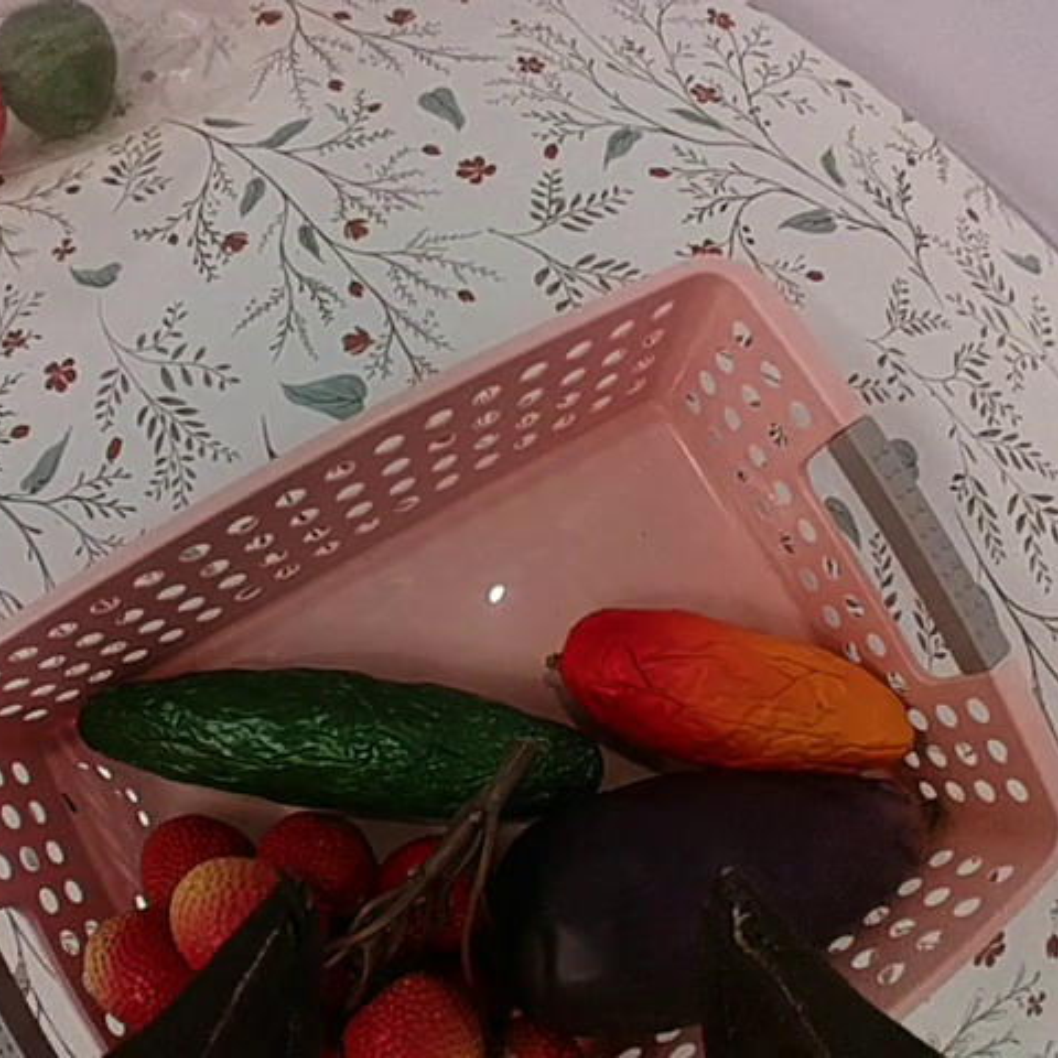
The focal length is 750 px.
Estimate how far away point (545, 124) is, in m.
0.319
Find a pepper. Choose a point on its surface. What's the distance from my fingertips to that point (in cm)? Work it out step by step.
Where the fingertips would meet: pixel (509, 908), depth ≈ 9.3 cm
Pepper: pixel (741, 688), depth ≈ 20.4 cm
Ahead = object depth - fingertip depth = 20.4 - 9.3 = 11.1 cm
Right of the fingertips ≈ 6.8 cm
Down from the fingertips ≈ -0.5 cm
Total distance = sqrt(ahead^2 + right^2 + down^2) = sqrt(11.1^2 + 6.8^2 + (-0.5)^2) = 13.0 cm
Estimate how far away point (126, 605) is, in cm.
18.9
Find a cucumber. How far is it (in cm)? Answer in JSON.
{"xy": [329, 739], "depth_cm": 20.3}
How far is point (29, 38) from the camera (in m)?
0.253
